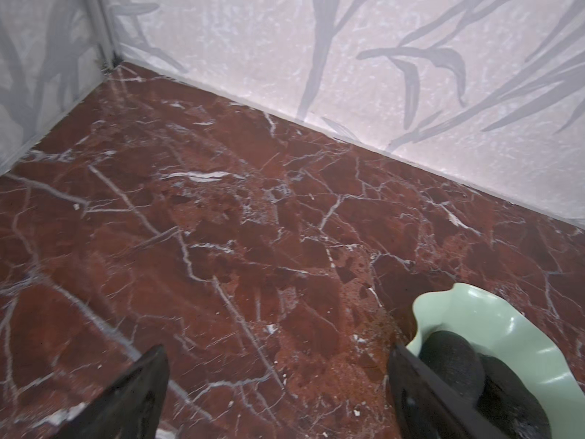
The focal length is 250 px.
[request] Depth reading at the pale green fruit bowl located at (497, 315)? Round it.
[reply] 33 centimeters
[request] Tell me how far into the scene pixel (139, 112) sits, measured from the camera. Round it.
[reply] 39 centimeters
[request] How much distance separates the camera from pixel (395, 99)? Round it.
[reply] 47 centimeters
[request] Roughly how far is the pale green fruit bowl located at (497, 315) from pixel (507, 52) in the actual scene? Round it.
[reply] 36 centimeters
